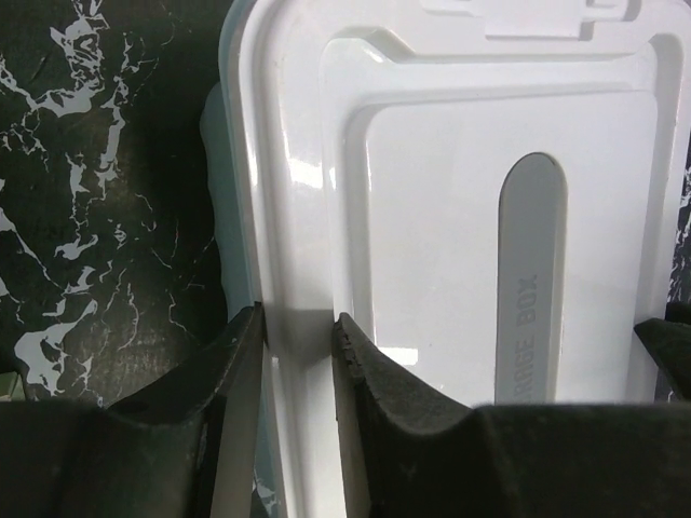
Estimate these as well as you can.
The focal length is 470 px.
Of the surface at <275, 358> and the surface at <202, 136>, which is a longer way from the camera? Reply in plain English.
The surface at <202, 136> is farther.
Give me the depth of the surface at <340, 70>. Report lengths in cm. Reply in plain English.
The depth is 13.5 cm.
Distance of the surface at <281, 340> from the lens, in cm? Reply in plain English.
I'd estimate 13.8 cm.
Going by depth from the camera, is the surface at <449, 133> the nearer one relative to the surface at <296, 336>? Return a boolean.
False
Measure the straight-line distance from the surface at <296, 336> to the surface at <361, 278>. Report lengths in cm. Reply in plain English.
Close to 2.9 cm.
